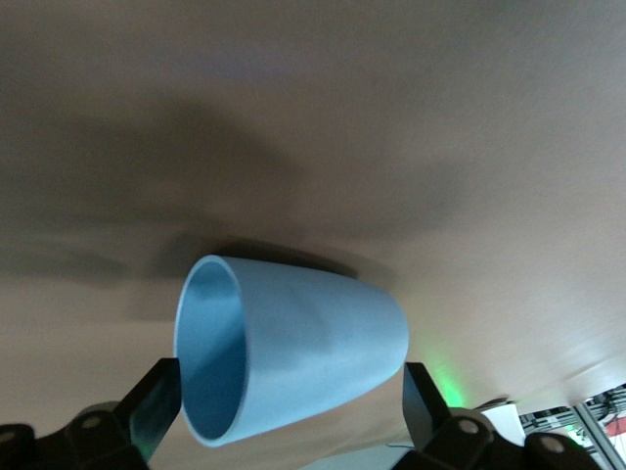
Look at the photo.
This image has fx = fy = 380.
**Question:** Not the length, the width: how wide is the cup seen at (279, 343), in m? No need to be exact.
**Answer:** My estimate is 0.07 m.

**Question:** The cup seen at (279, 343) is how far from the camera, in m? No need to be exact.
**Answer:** Estimated at 0.14 m.

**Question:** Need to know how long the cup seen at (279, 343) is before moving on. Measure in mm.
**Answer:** Probably 120 mm.

